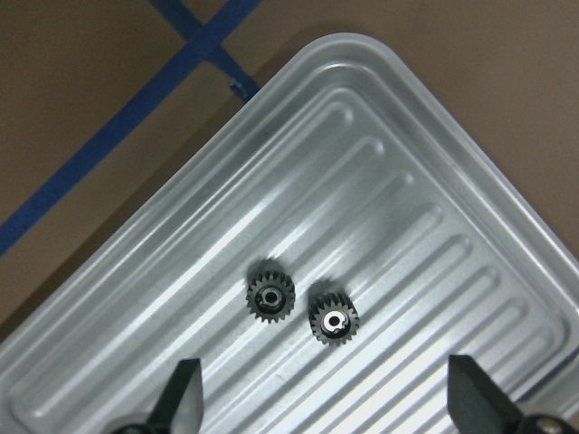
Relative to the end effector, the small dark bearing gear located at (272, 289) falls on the left.
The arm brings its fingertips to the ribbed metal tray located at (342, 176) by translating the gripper one centimetre right, seven centimetres up and three centimetres forward.
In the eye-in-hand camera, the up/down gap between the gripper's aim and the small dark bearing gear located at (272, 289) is three centimetres up.
